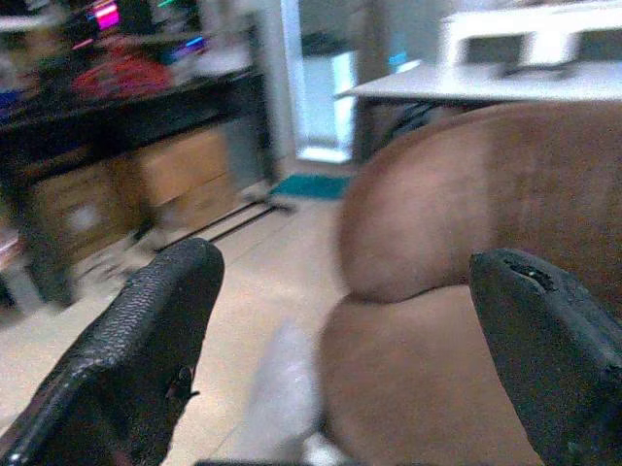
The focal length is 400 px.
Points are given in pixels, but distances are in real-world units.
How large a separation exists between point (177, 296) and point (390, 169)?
747 mm

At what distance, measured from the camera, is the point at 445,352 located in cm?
64.6

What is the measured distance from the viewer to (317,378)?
27.38 inches

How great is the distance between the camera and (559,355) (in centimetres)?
6.8

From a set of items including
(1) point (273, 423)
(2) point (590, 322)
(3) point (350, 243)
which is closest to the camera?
(2) point (590, 322)

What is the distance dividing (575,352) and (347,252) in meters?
0.708

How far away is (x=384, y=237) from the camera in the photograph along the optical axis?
761 millimetres

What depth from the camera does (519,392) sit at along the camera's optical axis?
0.081 meters

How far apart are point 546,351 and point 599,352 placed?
0.43 inches

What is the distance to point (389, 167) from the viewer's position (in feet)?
2.588

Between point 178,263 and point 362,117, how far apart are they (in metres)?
1.139

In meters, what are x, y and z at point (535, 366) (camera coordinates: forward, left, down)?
(0.075, -0.042, 0.026)

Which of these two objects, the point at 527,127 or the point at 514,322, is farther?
the point at 527,127

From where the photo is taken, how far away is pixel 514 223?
779 millimetres

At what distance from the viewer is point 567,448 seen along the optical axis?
0.067 meters

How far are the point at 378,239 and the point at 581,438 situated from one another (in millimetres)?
699

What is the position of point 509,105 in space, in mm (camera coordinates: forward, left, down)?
(838, -416, -273)

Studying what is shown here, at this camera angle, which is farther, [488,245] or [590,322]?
[488,245]

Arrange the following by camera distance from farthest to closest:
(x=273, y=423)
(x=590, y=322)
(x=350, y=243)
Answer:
(x=350, y=243) > (x=273, y=423) > (x=590, y=322)

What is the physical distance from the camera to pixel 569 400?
2.58 inches

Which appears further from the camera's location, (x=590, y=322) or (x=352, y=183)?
(x=352, y=183)

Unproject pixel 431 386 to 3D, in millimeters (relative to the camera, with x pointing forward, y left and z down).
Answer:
(593, -176, 233)

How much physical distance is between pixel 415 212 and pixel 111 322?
2.478ft
